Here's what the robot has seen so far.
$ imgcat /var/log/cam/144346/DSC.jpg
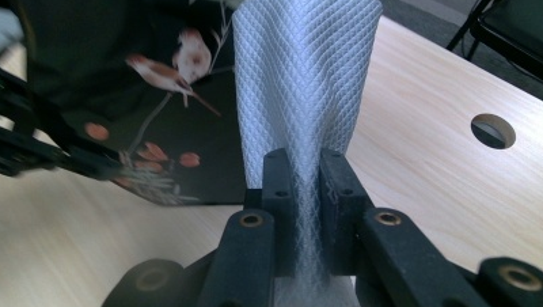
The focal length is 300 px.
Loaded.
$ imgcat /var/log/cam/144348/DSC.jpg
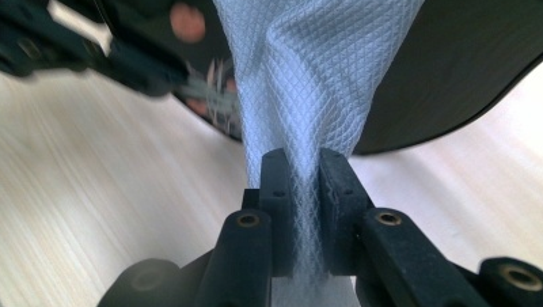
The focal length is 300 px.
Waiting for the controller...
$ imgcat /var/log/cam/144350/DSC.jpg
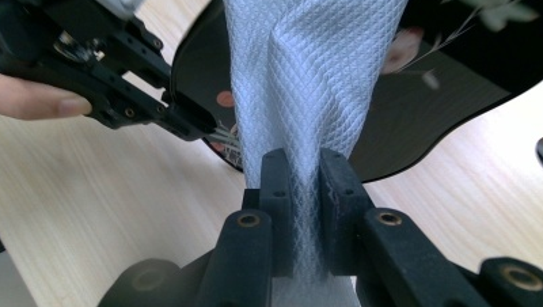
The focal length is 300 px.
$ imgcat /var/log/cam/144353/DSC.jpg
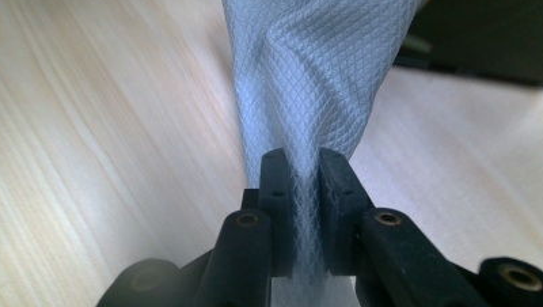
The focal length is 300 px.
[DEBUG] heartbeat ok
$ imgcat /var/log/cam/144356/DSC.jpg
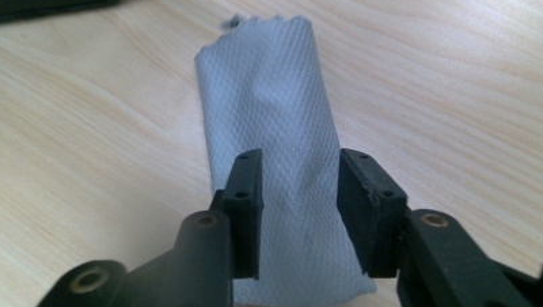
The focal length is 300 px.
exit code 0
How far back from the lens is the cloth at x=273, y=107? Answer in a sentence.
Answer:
The camera depth at the cloth at x=273, y=107 is 4.8 inches.
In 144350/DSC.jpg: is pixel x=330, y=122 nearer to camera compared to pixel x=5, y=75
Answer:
yes
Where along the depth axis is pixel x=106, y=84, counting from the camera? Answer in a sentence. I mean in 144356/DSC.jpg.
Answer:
From the lens, pixel x=106, y=84 is about 6.3 inches away.
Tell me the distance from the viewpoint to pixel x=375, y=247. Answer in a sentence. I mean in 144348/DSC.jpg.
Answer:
From the lens, pixel x=375, y=247 is about 2.4 inches away.
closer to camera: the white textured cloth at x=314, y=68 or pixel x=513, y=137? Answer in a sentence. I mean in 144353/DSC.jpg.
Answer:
Between the white textured cloth at x=314, y=68 and pixel x=513, y=137, the one that comes first in depth is the white textured cloth at x=314, y=68.
